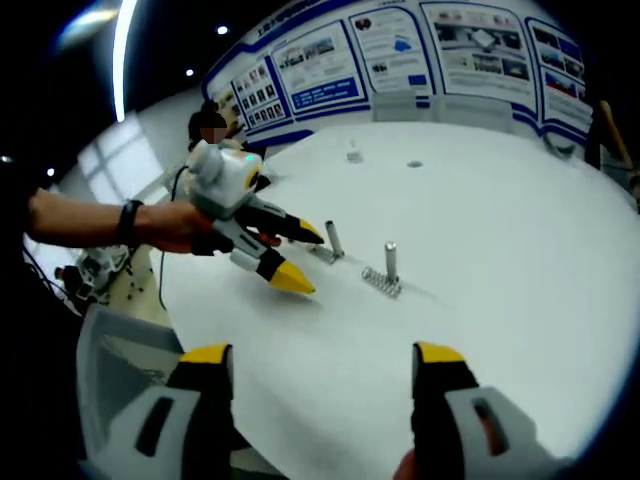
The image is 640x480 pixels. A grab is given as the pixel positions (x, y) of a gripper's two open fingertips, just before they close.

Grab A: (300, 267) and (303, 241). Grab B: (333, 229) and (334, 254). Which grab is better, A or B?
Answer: B

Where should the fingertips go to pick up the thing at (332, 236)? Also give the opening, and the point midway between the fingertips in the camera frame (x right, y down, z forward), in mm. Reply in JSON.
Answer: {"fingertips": [[315, 244], [354, 237]], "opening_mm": 54, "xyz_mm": [16, -9, 283]}

